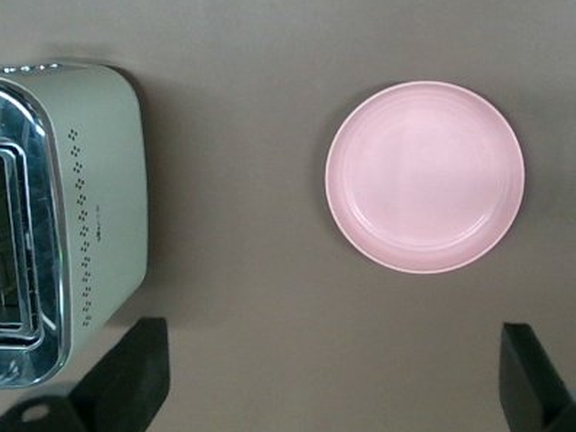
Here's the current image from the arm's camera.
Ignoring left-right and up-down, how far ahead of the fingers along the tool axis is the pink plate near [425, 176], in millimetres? Approximately 422mm
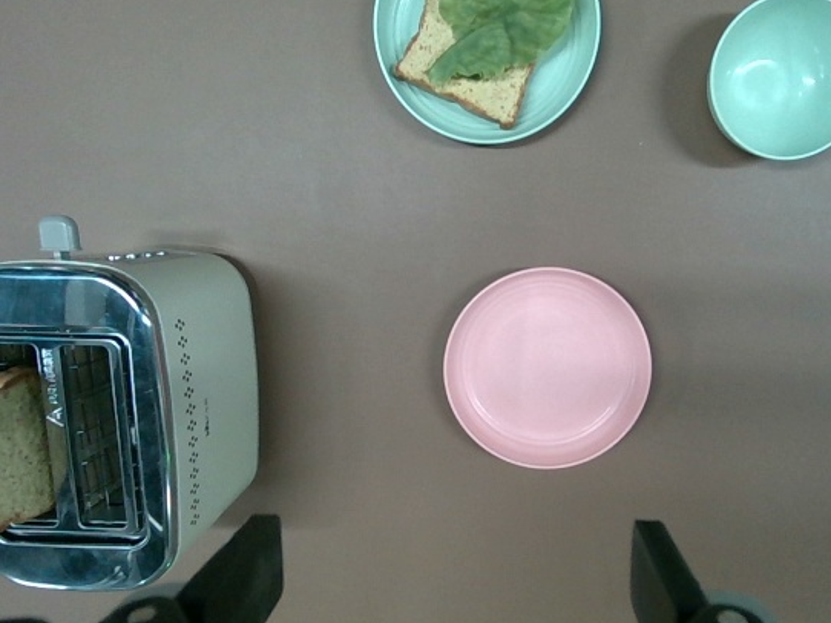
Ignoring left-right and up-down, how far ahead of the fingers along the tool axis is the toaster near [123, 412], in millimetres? Approximately 260mm
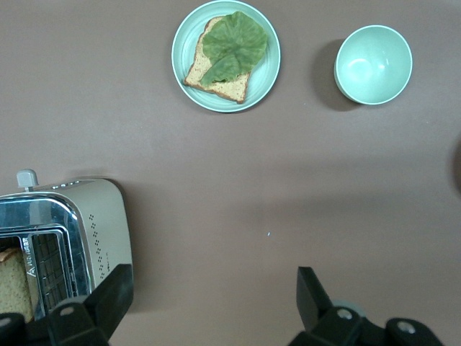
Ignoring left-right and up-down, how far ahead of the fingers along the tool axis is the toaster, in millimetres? Approximately 217mm
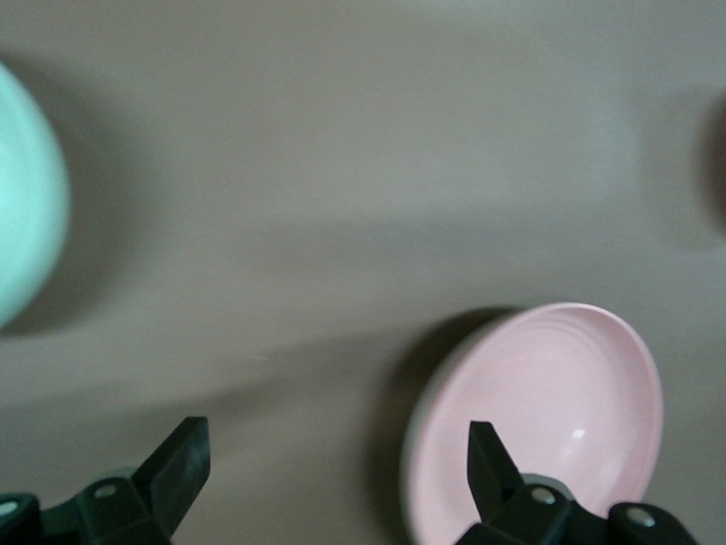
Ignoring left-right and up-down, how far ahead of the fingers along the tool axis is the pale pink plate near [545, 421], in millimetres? Approximately 138mm
